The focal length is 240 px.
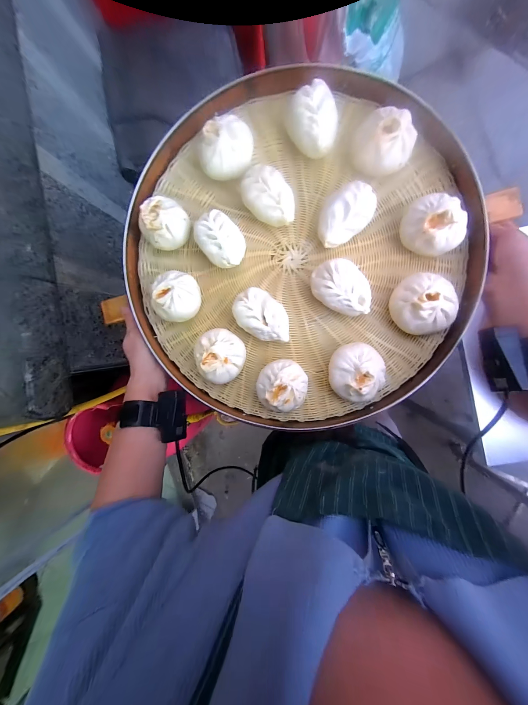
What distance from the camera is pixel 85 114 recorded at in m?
0.62

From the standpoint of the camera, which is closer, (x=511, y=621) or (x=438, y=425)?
(x=511, y=621)

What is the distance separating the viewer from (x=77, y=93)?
60.3cm

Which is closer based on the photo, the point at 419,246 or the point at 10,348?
the point at 419,246

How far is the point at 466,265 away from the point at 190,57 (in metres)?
0.89

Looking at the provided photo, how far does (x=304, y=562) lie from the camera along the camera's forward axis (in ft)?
0.51

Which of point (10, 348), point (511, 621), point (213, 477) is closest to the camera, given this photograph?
point (511, 621)

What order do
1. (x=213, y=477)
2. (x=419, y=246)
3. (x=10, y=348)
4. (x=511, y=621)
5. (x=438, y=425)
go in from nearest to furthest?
(x=511, y=621), (x=419, y=246), (x=10, y=348), (x=438, y=425), (x=213, y=477)

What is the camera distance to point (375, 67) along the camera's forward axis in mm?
936

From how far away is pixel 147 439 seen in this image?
33.8 cm

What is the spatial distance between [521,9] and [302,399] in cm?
210.9

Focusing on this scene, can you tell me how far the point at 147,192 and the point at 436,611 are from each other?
1.747 feet

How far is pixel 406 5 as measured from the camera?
115.2 centimetres

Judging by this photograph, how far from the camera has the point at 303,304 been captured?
0.36m

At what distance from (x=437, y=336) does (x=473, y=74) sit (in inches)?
72.30

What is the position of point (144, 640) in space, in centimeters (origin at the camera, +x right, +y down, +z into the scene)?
(-7.3, 17.6, 15.2)

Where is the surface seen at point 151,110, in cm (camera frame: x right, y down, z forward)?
(-30.3, -65.1, 65.8)

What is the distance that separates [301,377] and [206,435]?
1072 millimetres

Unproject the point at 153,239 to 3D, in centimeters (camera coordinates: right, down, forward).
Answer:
(-15.9, -16.3, 35.5)

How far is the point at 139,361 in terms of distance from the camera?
14.28 inches

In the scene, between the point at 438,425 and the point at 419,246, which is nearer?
the point at 419,246

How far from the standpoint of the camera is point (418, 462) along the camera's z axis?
47.0 cm

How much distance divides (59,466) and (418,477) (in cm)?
151.9
